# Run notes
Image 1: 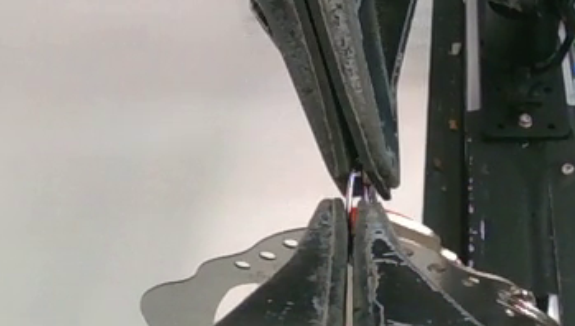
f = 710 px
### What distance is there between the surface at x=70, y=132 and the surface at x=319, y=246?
573 millimetres

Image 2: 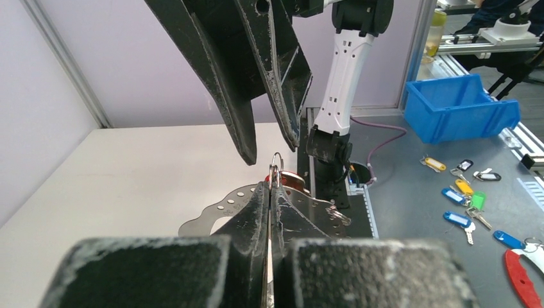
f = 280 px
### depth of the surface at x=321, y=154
578 millimetres

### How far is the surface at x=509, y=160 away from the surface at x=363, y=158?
343 millimetres

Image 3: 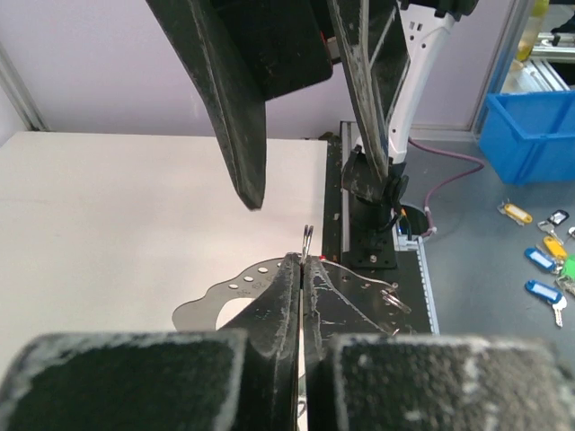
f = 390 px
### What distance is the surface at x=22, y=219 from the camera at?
697 millimetres

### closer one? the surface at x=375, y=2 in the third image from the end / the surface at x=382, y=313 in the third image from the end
the surface at x=382, y=313 in the third image from the end

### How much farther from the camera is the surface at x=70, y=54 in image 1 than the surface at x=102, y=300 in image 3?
149 millimetres

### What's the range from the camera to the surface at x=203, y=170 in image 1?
596 millimetres

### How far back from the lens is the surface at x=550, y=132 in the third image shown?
779 millimetres

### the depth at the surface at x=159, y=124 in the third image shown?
920 millimetres

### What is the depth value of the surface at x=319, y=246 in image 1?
115 millimetres

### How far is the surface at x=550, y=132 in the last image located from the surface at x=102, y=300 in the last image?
897 millimetres

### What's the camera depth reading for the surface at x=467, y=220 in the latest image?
647 millimetres

